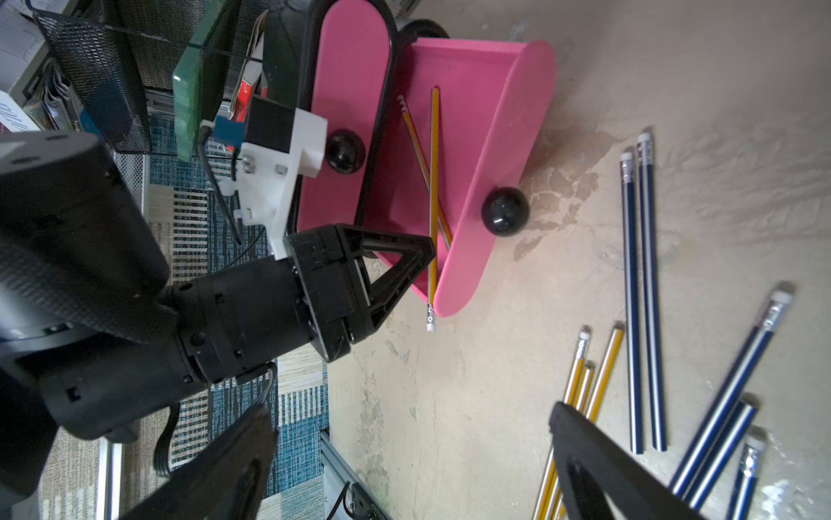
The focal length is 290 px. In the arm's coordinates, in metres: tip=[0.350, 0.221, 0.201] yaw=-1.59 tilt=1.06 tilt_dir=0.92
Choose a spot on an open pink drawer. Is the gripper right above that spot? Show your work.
Open pink drawer: pixel (476, 81)
Going straight down, the gripper lands at: (635, 351)
Error right in the picture ~ -0.068 m
Error up in the picture ~ 0.188 m
Picture right, in the arm's axes = (cos(yaw), sin(yaw)) = (cos(-1.59), sin(-1.59)) = (-0.019, -1.000)
Picture up, in the arm's axes = (-sin(yaw), cos(yaw)) = (1.000, -0.019)
Move = error right * picture right + error up * picture up = -0.068 * (-0.019, -1.000) + 0.188 * (1.000, -0.019) = (0.189, 0.064) m
New position = tip + move = (0.350, 0.221) + (0.189, 0.064) = (0.539, 0.285) m
Distance to move = sqrt(0.189**2 + 0.064**2) = 0.200 m
Lined up (within 0.02 m)? 0.200 >= 0.02, so no
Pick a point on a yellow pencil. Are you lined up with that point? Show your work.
Yellow pencil: pixel (434, 180)
Going straight down, the gripper lands at: (635, 351)
Error right in the picture ~ -0.114 m
Error up in the picture ~ 0.126 m
Picture right, in the arm's axes = (cos(yaw), sin(yaw)) = (cos(-1.59), sin(-1.59)) = (-0.019, -1.000)
Picture up, in the arm's axes = (-sin(yaw), cos(yaw)) = (1.000, -0.019)
Move = error right * picture right + error up * picture up = -0.114 * (-0.019, -1.000) + 0.126 * (1.000, -0.019) = (0.128, 0.112) m
New position = tip + move = (0.350, 0.221) + (0.128, 0.112) = (0.478, 0.333) m
Distance to move = sqrt(0.128**2 + 0.112**2) = 0.170 m
Lined up (within 0.02 m)? 0.170 >= 0.02, so no
